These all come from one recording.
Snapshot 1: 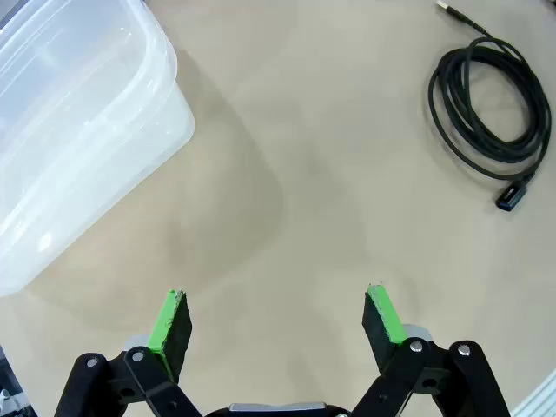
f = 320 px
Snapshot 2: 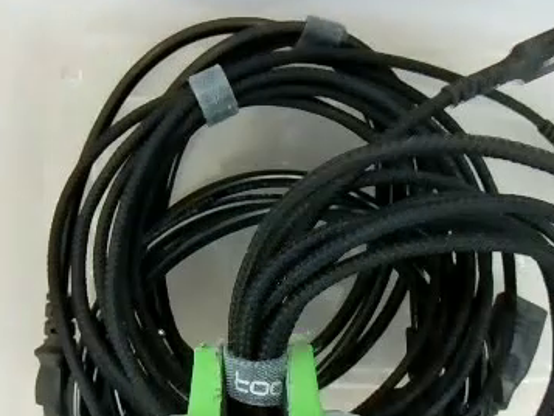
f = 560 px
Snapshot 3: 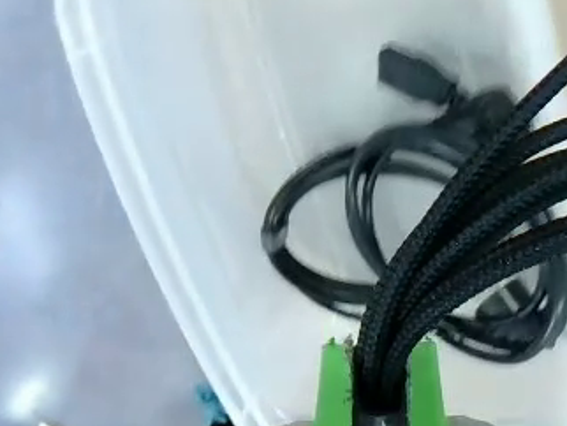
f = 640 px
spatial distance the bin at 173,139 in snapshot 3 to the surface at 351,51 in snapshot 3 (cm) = 11.0
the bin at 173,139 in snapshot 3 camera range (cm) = 34.3
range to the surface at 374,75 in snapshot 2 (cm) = 17.7
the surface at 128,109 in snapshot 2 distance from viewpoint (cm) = 19.9
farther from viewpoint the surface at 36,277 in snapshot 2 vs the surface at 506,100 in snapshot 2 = surface at 36,277 in snapshot 2
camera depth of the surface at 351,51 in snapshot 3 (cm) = 35.0
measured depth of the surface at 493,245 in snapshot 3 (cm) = 13.0
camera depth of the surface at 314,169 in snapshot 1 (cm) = 24.6
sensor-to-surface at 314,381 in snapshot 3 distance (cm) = 42.4
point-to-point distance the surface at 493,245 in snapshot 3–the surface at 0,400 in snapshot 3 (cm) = 273.7
